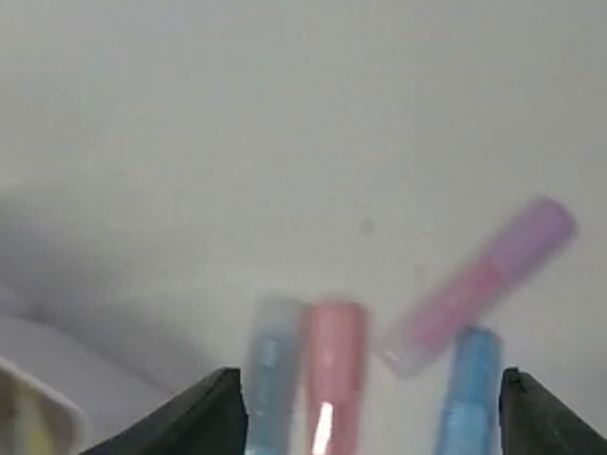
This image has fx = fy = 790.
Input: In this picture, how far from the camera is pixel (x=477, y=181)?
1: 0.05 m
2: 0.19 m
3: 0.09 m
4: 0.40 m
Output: 4
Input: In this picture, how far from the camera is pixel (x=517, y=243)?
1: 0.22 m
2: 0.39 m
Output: 2
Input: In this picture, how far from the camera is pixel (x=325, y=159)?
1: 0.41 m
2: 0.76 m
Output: 1
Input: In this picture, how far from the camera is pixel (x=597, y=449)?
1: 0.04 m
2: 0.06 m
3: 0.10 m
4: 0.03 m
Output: 3
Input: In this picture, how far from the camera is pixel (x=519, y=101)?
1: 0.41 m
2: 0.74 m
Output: 1
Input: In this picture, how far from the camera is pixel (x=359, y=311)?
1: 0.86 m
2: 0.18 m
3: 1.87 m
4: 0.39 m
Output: 4
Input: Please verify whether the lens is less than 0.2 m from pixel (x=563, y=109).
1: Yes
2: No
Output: 2
